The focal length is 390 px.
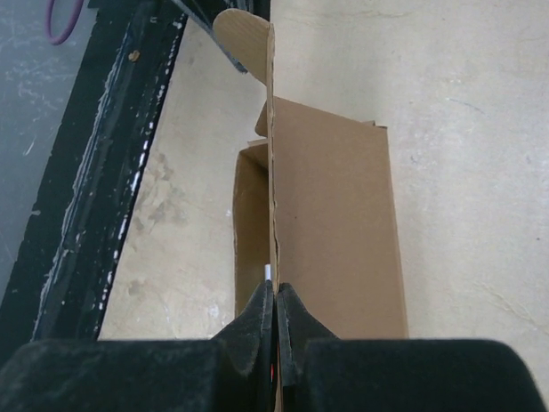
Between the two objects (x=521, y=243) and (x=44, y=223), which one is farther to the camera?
(x=44, y=223)

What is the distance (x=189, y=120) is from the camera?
365mm

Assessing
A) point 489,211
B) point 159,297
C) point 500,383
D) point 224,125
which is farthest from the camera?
point 224,125

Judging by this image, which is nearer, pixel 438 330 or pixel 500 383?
pixel 500 383

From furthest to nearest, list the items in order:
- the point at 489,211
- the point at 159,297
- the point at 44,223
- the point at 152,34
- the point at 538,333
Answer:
the point at 152,34
the point at 44,223
the point at 159,297
the point at 489,211
the point at 538,333

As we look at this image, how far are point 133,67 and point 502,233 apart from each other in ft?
1.206

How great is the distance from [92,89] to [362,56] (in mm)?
274

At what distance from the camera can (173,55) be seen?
1.280 feet

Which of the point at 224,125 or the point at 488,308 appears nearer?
the point at 488,308

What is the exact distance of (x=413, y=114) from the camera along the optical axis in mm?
300

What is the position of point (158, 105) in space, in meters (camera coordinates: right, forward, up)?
(-0.113, 0.380, 0.098)

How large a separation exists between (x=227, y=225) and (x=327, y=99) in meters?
0.136

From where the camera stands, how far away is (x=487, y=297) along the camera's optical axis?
25.3 centimetres

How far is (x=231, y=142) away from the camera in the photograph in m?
0.345

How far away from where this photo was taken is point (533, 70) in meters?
0.281

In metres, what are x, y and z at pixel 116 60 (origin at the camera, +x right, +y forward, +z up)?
(-0.164, 0.405, 0.150)

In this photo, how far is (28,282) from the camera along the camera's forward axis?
367 mm

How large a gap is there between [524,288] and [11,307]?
0.433 m

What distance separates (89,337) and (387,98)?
32.5 centimetres

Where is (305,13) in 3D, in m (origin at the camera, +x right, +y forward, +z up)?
(0.029, 0.355, 0.176)

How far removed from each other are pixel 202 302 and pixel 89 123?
0.726 ft

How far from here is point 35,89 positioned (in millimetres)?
430

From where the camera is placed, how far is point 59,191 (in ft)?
1.258
